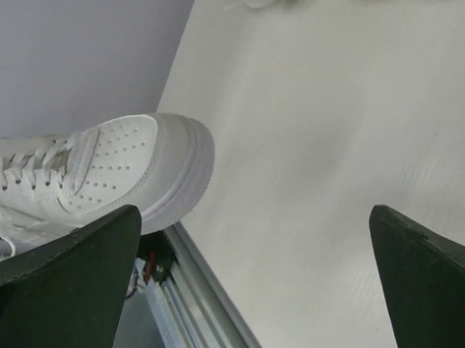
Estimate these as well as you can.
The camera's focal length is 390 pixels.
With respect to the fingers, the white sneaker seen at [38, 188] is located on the left.
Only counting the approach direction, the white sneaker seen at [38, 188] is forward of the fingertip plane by 3.5 inches.
